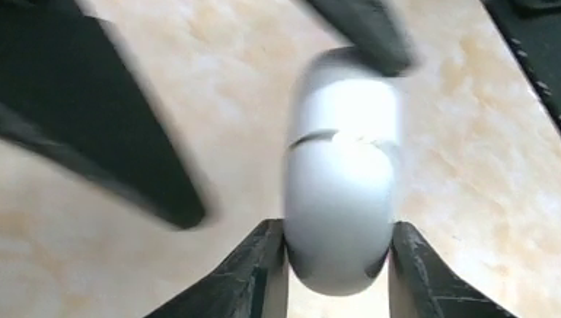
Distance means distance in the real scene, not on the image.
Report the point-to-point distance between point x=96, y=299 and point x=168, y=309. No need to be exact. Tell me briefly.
~188 mm
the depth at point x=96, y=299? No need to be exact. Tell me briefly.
271 mm, roughly.
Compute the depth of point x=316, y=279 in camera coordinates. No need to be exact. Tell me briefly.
Looks like 126 mm.
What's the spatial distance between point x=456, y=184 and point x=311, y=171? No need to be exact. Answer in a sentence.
That's roughly 211 mm.
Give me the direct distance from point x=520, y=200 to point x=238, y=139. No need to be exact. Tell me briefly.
Straight line: 144 mm.
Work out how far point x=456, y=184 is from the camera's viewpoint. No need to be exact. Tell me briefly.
Around 306 mm.
